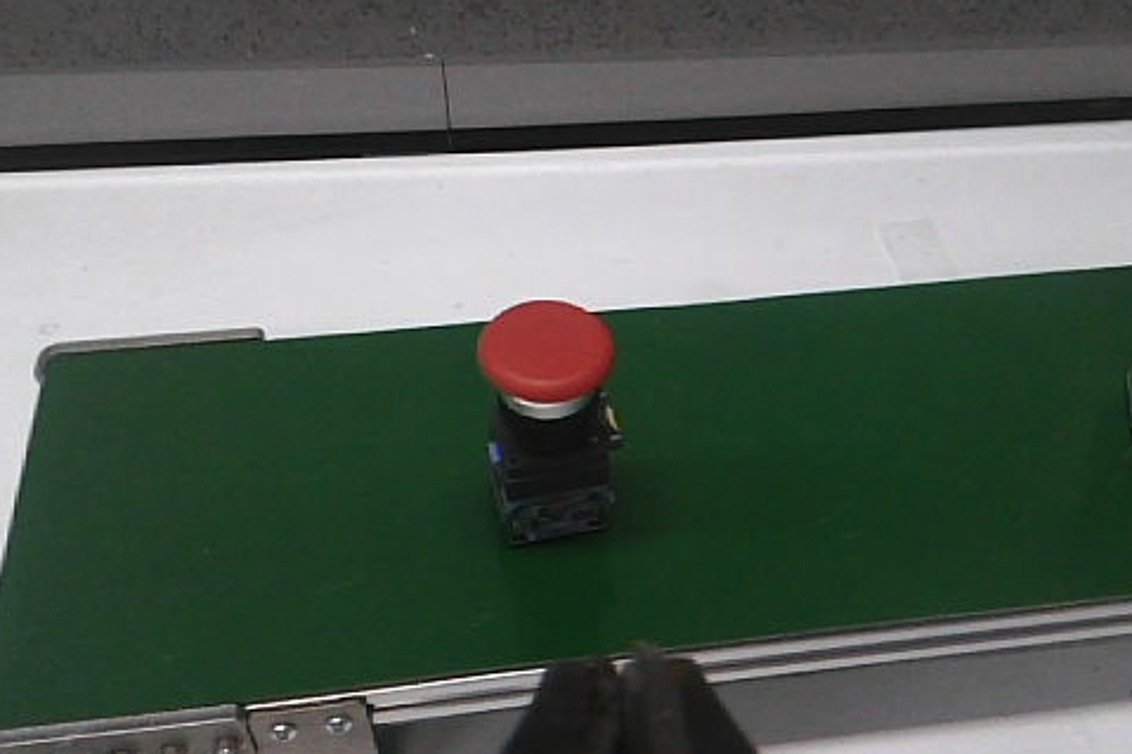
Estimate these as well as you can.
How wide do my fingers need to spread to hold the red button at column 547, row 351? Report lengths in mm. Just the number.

37

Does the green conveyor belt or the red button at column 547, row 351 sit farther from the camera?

green conveyor belt

